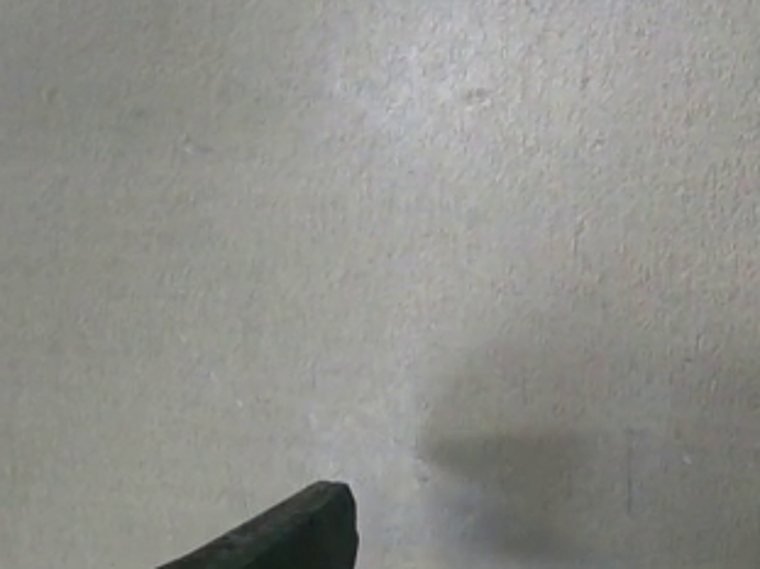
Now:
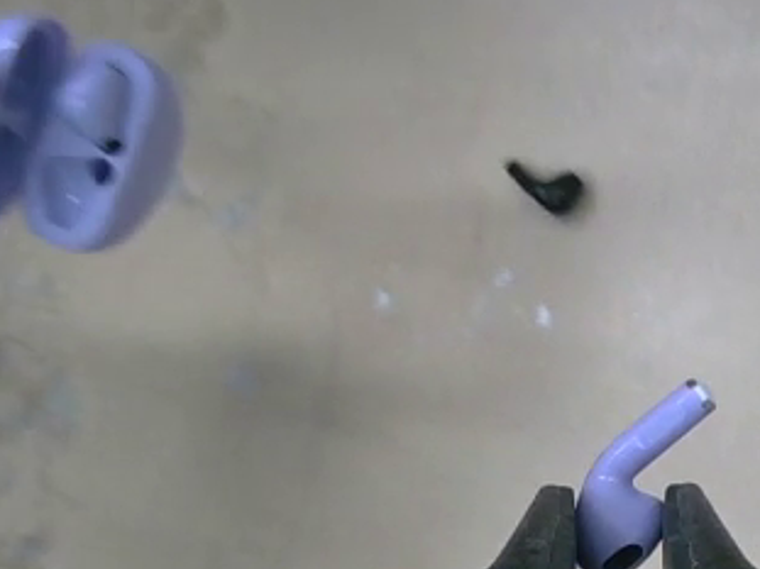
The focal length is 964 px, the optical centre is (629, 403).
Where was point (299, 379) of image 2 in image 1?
out of view
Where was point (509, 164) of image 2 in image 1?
out of view
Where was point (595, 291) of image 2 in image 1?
out of view
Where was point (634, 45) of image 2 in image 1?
out of view
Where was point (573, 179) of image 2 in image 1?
out of view
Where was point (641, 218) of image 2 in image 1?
out of view
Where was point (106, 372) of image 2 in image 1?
out of view
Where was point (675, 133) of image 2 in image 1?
out of view
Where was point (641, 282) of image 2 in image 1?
out of view
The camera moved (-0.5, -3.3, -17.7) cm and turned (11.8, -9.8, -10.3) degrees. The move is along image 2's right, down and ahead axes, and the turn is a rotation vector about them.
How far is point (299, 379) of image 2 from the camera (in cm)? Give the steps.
In image 1: out of view, so can't triangulate
Depth ≈ 39.4 cm
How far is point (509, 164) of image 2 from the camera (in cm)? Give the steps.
In image 1: out of view, so can't triangulate
Depth ≈ 34.7 cm
